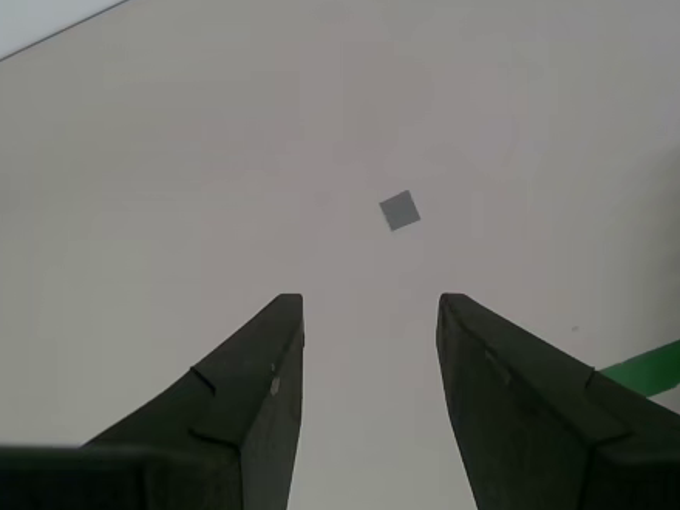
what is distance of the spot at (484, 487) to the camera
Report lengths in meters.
Roughly 0.087 meters from the viewpoint.
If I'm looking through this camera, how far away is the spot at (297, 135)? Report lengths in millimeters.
Close to 461 millimeters.
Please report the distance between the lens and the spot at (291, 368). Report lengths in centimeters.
The camera is 8.4 centimeters from the spot at (291, 368).
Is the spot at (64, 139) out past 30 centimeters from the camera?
yes
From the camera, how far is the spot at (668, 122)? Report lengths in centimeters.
Roughly 41.8 centimeters from the viewpoint.
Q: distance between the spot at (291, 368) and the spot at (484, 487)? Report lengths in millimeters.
It comes to 32 millimeters.
